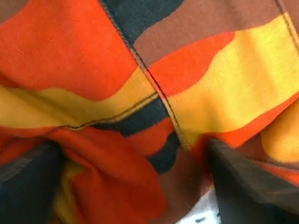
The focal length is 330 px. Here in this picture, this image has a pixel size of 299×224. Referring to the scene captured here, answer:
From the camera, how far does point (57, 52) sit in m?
0.115

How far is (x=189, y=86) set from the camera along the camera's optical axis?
0.126 m

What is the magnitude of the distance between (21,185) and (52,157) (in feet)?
0.097

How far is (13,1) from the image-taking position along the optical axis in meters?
0.113

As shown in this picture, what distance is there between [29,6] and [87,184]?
0.073 meters

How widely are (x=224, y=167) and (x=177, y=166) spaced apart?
0.031 m

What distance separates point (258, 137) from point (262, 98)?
2.1cm

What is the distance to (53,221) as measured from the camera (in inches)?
5.10

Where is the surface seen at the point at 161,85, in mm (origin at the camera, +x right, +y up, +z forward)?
(5, 10, 124)

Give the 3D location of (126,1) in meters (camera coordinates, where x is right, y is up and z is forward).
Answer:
(-0.008, 0.040, 0.117)

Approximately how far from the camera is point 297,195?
8.1cm

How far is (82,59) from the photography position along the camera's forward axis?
0.377 feet

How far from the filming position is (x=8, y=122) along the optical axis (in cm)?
11.8

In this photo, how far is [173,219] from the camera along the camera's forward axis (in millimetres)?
141

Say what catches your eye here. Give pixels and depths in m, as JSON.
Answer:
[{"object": "trousers", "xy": [160, 55], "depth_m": 0.122}]
